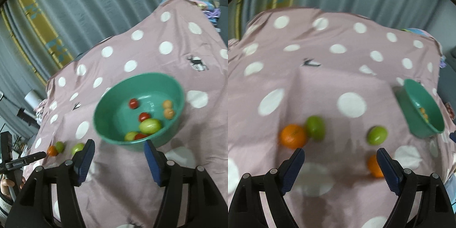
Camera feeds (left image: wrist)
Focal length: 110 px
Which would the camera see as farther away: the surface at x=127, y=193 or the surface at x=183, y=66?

surface at x=183, y=66

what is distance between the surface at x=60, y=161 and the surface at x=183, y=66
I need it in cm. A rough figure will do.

59

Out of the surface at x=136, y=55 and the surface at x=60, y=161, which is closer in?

surface at x=60, y=161

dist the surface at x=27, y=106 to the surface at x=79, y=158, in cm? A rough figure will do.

188

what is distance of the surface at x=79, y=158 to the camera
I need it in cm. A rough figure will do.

8

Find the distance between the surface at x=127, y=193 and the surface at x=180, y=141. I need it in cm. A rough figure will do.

14

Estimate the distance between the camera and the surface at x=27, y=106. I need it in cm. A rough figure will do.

134

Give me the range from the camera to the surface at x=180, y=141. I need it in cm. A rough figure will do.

18

